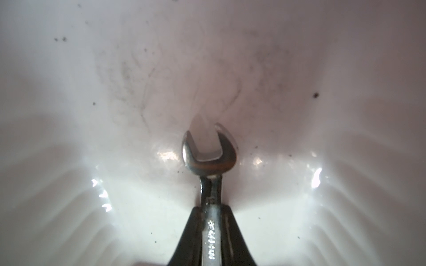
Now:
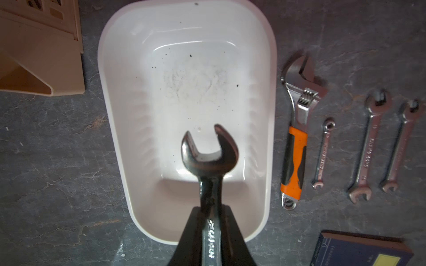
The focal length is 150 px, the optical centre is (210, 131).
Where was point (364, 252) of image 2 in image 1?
out of view
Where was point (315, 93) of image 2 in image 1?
out of view
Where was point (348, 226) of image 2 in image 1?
out of view
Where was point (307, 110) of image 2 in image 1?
out of view
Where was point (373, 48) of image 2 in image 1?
out of view
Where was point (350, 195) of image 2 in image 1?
out of view
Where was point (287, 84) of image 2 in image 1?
out of view
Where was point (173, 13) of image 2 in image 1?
out of view
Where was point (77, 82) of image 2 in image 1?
out of view
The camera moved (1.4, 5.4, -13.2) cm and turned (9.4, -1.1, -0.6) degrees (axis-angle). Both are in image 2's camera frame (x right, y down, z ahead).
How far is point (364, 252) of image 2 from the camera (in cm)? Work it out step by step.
Match in image 1: out of view, so can't triangulate
Depth by eye ≈ 24.3 cm
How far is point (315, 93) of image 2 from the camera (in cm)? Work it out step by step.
Match in image 1: out of view, so can't triangulate
Depth by eye ≈ 19.1 cm
